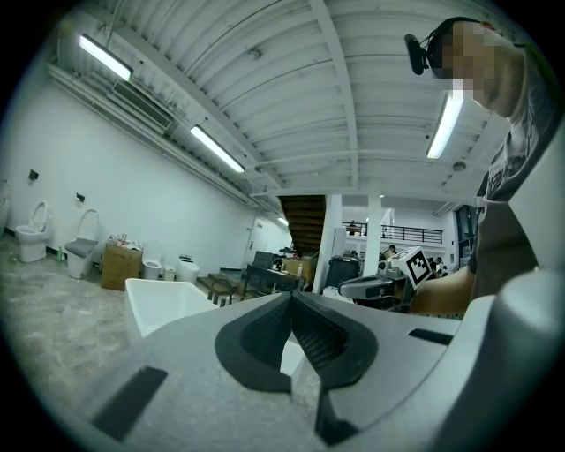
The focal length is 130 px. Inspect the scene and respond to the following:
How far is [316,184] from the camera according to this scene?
9.569 feet

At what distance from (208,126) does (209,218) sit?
2203 millimetres

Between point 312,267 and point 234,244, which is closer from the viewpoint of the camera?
point 312,267

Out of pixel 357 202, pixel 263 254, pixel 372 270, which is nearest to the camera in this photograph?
pixel 372 270

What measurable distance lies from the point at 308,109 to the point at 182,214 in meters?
3.160

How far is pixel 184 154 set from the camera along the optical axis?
81.73 inches

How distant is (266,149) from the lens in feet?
7.256

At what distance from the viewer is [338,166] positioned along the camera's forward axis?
2226mm

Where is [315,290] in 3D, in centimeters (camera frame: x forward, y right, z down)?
(238.5, 58.2, 123.7)

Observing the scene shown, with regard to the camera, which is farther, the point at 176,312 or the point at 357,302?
the point at 176,312

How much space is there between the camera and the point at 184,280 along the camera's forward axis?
223.3 cm

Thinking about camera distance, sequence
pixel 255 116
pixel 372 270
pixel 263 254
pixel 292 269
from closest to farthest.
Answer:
pixel 255 116 → pixel 372 270 → pixel 292 269 → pixel 263 254

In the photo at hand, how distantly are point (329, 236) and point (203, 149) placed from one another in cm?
340.4

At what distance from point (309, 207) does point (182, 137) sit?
3372mm

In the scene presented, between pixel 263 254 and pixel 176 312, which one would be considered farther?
pixel 263 254

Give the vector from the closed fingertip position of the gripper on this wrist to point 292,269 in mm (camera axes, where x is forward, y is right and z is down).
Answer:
(2308, 130, 770)

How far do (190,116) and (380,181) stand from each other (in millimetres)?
3627

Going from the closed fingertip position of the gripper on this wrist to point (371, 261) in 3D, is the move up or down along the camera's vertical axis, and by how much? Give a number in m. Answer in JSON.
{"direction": "down", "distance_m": 0.541}

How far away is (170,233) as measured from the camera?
2.392 meters

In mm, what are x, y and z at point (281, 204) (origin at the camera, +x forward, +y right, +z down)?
(3733, -114, -604)

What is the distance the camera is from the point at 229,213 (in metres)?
3.771

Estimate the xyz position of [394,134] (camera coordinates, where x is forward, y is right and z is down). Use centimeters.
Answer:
(126.0, 143.5, -120.4)

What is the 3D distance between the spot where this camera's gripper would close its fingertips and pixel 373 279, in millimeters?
244

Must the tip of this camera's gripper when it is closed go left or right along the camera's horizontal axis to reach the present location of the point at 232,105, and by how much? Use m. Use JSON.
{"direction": "left", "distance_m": 0.727}

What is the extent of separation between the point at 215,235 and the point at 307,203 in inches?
104.24

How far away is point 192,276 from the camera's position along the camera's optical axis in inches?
91.24

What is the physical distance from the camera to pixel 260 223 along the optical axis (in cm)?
491.1
